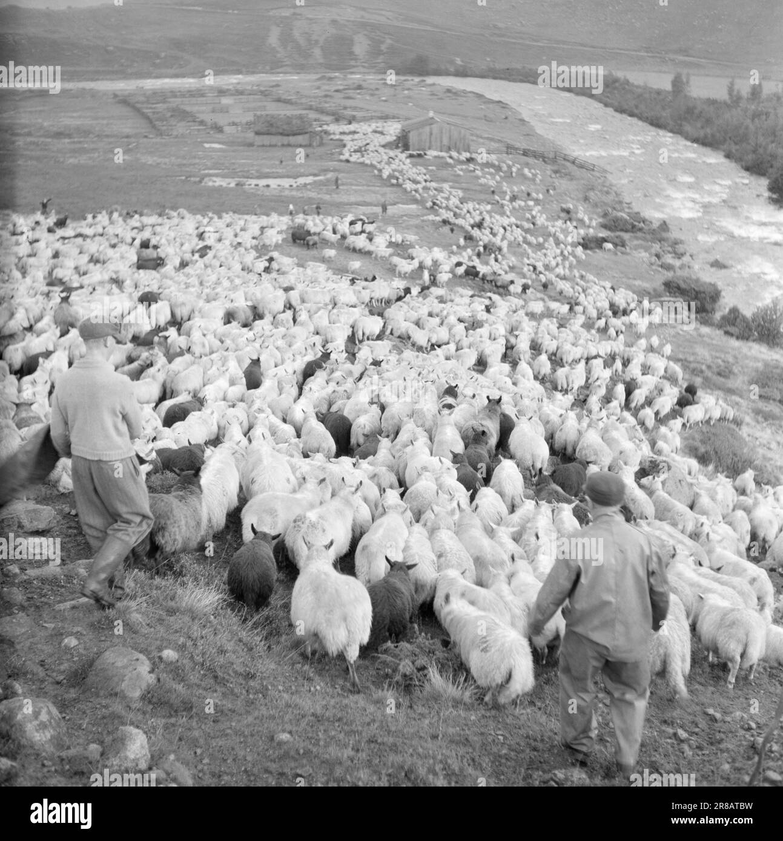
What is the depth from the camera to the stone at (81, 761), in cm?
390.2
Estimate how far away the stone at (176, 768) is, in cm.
403.9
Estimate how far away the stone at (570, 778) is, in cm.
450.4
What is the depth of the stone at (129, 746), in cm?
399.4
